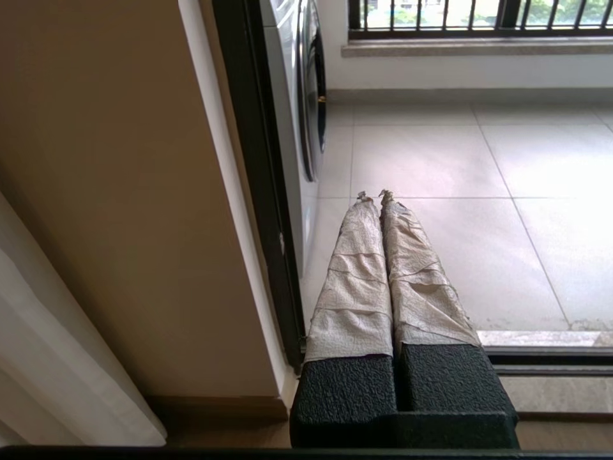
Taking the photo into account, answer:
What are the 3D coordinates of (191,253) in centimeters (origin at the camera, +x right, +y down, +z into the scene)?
(-21.1, 4.4, 79.6)

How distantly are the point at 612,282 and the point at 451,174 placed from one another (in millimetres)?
828

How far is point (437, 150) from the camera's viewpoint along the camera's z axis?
2.081 meters

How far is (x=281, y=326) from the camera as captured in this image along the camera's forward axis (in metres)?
1.101

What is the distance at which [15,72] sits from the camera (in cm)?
60.4

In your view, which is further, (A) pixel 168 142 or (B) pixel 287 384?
(B) pixel 287 384

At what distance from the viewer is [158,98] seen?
0.574 metres

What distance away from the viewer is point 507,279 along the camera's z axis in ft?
4.743

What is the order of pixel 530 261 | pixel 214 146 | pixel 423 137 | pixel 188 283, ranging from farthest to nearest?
pixel 423 137, pixel 530 261, pixel 188 283, pixel 214 146

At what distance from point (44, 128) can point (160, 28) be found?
287 millimetres

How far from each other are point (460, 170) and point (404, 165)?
27.1 centimetres

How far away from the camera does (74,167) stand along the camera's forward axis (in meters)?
0.710

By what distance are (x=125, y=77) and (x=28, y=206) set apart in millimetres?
405

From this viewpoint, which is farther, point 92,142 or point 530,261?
point 530,261

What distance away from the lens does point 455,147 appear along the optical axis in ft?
6.825

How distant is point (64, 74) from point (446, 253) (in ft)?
4.416

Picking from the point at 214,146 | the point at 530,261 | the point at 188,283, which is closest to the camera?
the point at 214,146

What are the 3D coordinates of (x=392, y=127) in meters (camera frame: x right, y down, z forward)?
(0.474, -0.562, 2.262)

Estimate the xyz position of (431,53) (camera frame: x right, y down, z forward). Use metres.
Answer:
(0.717, -1.008, 2.338)

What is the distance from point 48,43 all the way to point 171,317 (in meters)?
0.613

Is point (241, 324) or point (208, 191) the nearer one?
point (208, 191)

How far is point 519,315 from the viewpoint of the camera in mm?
1320

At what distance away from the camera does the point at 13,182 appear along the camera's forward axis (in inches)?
30.50
